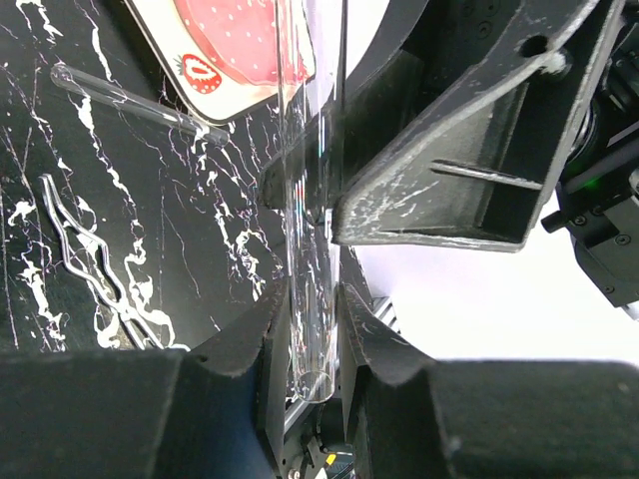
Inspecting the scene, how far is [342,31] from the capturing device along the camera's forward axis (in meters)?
0.097

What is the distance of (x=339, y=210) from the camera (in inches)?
3.94

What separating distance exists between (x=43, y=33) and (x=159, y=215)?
168 mm

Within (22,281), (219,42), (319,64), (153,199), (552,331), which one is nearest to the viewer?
(319,64)

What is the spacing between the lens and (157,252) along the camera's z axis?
0.356 metres

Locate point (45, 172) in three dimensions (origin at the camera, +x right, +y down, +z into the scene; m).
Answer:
(-0.207, -0.054, 0.290)

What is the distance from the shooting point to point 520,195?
135mm

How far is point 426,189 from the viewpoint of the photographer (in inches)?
4.59

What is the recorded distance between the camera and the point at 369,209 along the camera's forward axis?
10.4cm

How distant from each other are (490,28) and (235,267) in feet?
1.158

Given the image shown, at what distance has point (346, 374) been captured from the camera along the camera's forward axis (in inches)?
3.75

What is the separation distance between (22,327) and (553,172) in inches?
12.55

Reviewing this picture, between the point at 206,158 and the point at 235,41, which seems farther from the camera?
the point at 235,41

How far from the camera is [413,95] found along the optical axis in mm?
148

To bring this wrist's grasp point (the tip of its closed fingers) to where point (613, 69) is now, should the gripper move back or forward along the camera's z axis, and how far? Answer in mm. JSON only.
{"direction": "forward", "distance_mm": 27}

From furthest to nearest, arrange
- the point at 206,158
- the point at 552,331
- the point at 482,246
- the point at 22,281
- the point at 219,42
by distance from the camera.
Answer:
the point at 552,331 → the point at 219,42 → the point at 206,158 → the point at 22,281 → the point at 482,246

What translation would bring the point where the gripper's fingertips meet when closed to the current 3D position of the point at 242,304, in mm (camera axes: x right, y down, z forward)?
(-85, 49, 282)

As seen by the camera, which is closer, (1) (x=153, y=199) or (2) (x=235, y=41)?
(1) (x=153, y=199)

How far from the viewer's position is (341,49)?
99 mm

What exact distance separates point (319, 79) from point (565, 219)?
17.4cm

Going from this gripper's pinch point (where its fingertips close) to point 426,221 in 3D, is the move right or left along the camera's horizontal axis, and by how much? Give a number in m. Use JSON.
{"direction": "right", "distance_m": 0.035}

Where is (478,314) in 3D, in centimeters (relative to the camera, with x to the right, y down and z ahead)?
(28.6, 13.0, 70.4)

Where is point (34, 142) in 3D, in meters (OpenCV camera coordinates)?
(-0.214, -0.075, 0.287)

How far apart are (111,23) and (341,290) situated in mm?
380

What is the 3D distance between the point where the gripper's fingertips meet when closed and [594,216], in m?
0.158

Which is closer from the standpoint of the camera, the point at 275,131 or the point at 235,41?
the point at 235,41

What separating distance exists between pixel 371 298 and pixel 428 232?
617 mm
